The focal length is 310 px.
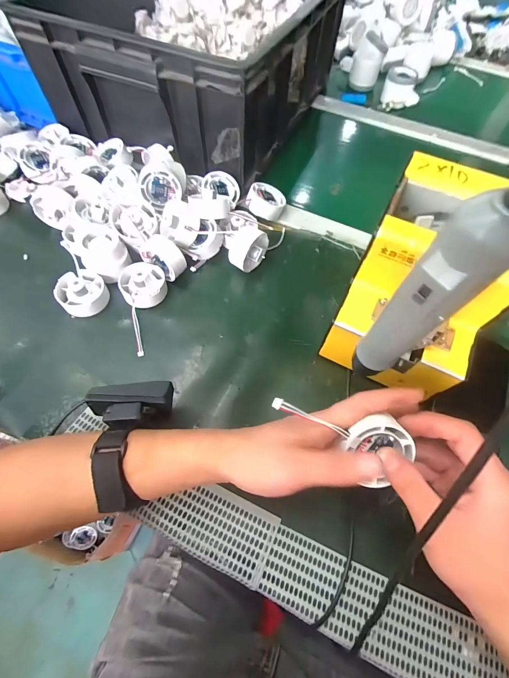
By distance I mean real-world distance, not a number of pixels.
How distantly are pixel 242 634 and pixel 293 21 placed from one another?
30.20 inches

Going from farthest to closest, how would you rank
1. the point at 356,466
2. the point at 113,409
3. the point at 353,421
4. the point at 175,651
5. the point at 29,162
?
1. the point at 29,162
2. the point at 175,651
3. the point at 113,409
4. the point at 353,421
5. the point at 356,466

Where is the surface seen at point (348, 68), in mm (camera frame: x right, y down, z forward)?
(206, -595, 678)

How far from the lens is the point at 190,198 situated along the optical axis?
39.8 centimetres

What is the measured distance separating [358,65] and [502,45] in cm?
42.6

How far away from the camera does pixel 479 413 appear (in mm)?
346

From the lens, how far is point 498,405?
34.3cm

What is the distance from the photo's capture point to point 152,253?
38.1 cm

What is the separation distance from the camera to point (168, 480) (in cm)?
24.3

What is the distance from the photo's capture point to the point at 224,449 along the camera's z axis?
0.787 feet

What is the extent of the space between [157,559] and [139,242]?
42.5 centimetres

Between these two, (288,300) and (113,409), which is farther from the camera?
(288,300)

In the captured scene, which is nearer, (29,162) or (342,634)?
(342,634)

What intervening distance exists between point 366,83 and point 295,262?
525 millimetres

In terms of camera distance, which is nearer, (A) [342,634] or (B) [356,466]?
(B) [356,466]

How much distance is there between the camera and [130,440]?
0.813 feet

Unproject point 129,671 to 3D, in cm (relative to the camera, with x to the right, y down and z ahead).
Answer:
(-14.1, 37.6, 34.9)

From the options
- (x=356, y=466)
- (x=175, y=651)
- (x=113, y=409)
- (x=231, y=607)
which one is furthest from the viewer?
(x=231, y=607)

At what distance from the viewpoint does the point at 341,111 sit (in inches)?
25.19

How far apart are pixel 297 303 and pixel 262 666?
16.71 inches

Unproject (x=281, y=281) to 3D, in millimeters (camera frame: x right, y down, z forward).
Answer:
(36, -76, 410)

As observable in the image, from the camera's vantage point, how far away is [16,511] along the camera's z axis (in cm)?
23.7

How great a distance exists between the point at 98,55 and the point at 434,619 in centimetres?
69.5
